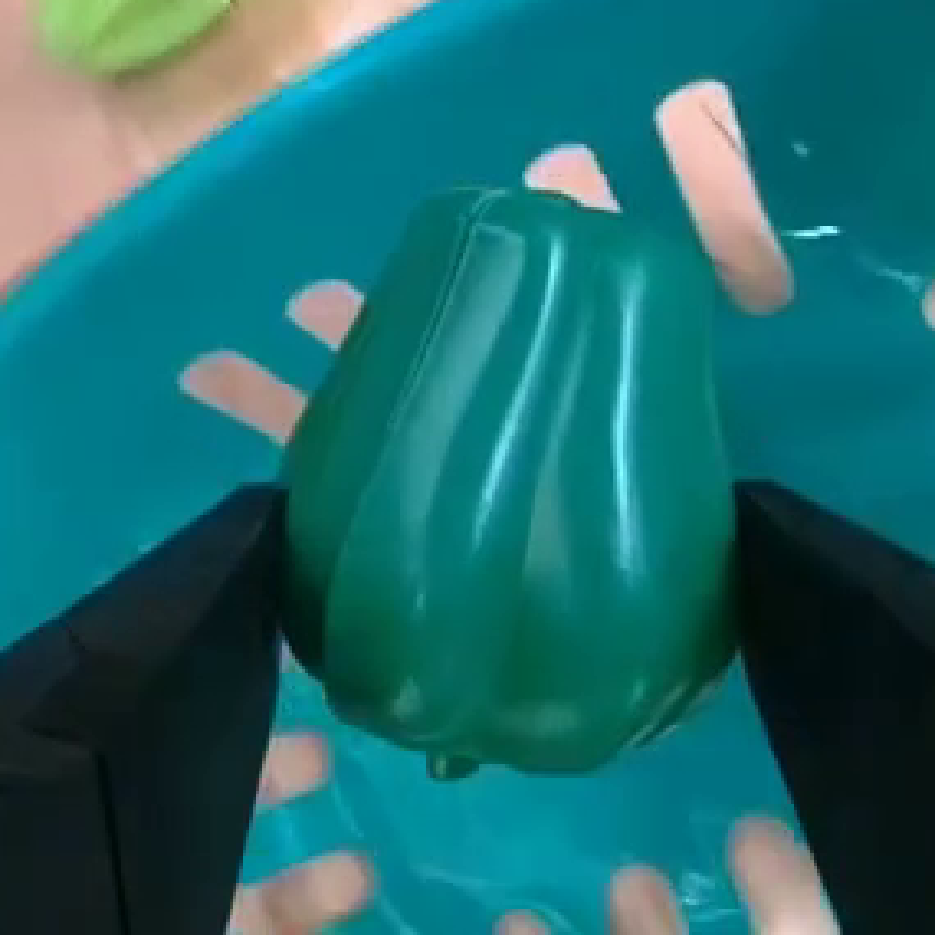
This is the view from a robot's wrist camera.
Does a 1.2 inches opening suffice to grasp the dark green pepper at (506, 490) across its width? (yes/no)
No.
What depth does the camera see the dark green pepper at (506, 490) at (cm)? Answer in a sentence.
Along the camera's viewing axis, the dark green pepper at (506, 490) is 9.1 centimeters out.
